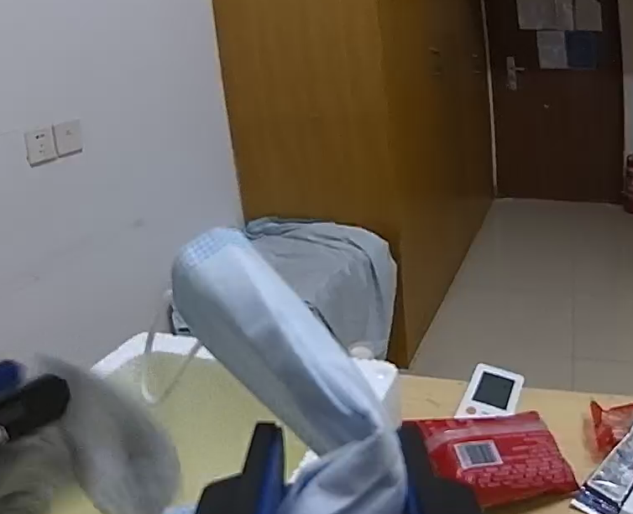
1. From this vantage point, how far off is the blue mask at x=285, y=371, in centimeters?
10.6 centimeters
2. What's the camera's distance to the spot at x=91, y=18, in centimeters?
119.6 centimeters
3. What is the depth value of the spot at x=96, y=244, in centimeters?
128.6 centimeters
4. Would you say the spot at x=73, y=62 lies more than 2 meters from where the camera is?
No
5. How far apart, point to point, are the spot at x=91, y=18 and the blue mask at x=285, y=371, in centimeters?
142.1 centimeters
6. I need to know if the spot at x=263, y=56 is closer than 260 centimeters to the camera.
Yes
